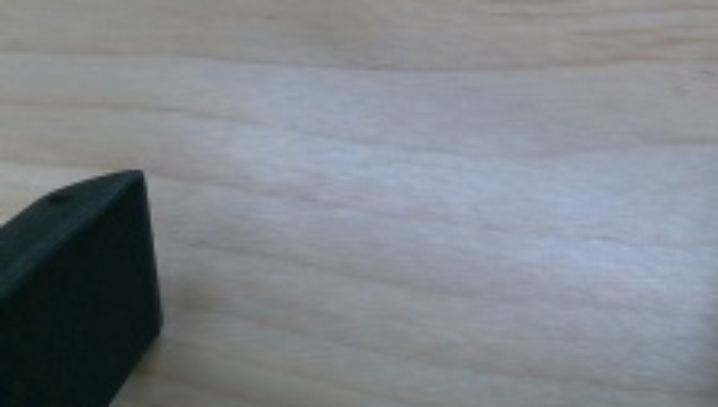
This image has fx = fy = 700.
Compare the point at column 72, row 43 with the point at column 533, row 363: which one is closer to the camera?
point at column 533, row 363
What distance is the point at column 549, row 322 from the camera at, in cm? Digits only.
10.1
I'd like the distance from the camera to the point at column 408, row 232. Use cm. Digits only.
10.8
